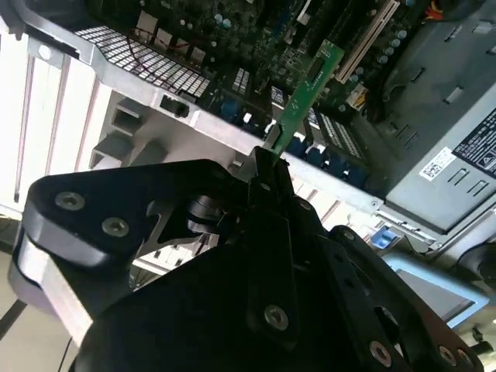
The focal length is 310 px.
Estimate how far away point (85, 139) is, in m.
0.418
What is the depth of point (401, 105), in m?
0.278
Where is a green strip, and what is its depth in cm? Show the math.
Pixel: (329, 54)
Edges: (272, 150), (335, 45)
Apparent size = sqrt((335 - 272)^2 + (150 - 45)^2) = 122 px
Physical size ≈ 5.9 cm
Distance from the camera = focal length * physical size / apparent size = 310 * 5.9 / 122 = 15.0 cm
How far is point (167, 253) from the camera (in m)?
0.528
